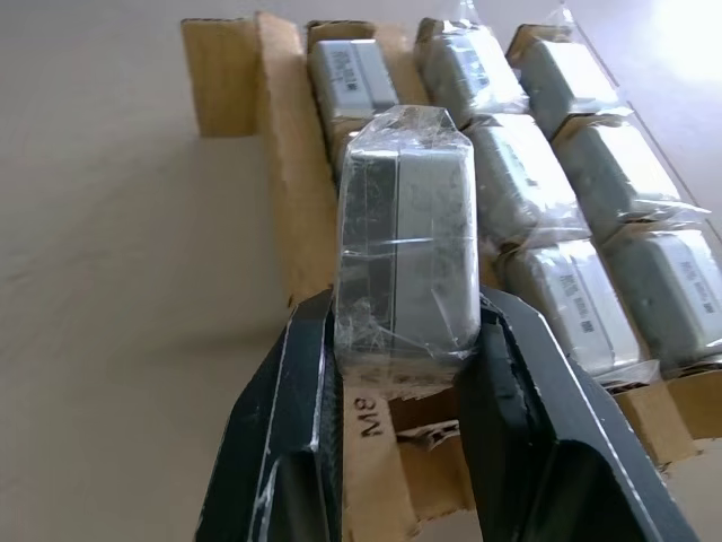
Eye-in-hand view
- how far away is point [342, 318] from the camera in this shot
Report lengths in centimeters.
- The camera is 7.3 centimeters from point [342, 318].
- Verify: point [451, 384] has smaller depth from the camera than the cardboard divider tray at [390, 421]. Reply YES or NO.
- YES
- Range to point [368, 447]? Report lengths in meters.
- Estimated at 0.115 meters.
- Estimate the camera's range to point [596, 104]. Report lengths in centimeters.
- 16.7 centimeters or so.
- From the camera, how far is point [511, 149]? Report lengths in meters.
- It's 0.154 meters away.
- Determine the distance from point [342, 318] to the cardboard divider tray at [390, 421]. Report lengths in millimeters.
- My estimate is 58 millimeters.
